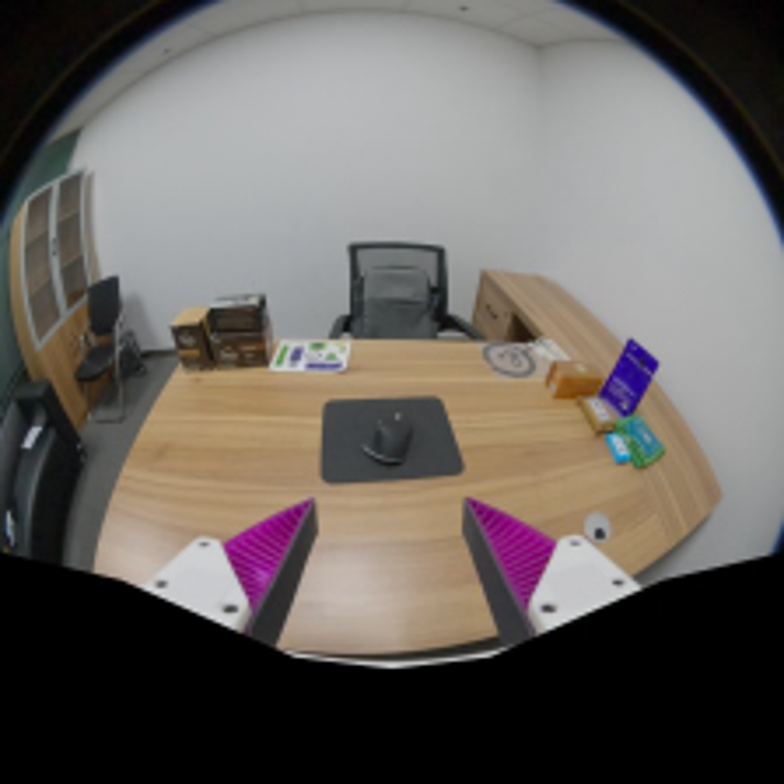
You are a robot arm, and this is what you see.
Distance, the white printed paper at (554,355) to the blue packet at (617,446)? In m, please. 0.388m
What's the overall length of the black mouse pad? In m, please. 0.255m
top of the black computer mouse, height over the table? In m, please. 0.037m
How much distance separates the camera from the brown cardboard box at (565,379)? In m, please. 0.667m
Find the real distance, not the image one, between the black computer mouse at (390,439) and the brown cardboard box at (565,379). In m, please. 0.460m
